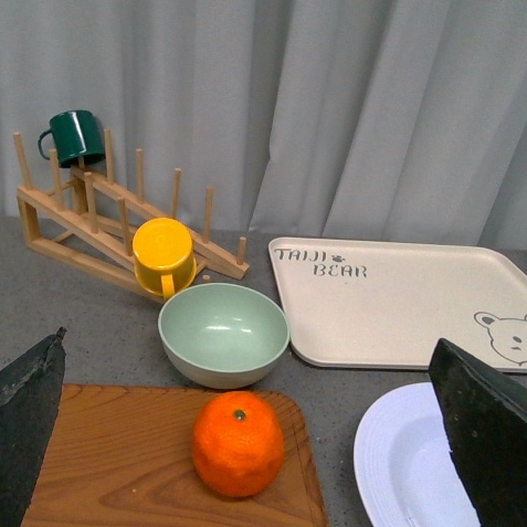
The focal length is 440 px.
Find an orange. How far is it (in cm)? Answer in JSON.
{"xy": [236, 443], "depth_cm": 32.1}
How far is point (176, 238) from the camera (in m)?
0.51
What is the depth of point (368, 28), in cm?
59.5
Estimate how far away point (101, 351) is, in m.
0.50
